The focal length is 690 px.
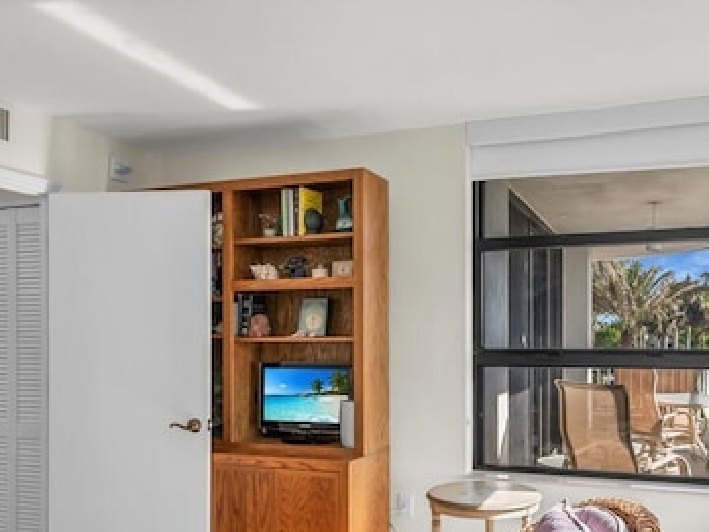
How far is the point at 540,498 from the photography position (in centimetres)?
298

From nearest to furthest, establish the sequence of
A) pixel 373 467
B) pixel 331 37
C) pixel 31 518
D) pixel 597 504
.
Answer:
pixel 597 504 < pixel 331 37 < pixel 373 467 < pixel 31 518

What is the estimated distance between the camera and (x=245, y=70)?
3.08m

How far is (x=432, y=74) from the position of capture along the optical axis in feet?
9.91

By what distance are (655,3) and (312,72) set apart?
1388 mm

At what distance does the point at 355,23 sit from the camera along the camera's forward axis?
102 inches

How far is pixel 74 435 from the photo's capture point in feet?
11.8

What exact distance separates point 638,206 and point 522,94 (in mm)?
809

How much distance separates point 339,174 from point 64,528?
2.26 m

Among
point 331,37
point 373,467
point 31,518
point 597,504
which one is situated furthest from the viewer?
point 31,518

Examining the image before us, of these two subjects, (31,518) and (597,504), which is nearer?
(597,504)

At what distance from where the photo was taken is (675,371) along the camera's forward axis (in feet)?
10.4

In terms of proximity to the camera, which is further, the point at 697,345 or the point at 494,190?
the point at 494,190

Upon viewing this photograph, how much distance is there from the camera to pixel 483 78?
3.04m

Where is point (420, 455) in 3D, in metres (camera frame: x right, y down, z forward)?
(0.35, 1.00, 3.55)

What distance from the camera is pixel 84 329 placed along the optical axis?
3.63 meters

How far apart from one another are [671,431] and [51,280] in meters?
3.18

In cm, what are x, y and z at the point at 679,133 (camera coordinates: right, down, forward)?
(153, -62, 318)

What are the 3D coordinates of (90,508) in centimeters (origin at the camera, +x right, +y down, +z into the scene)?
(-131, 123, 354)

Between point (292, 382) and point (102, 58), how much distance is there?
174 centimetres

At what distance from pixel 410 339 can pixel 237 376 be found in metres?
0.94

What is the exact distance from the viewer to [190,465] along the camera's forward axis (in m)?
3.43

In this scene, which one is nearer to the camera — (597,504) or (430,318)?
(597,504)
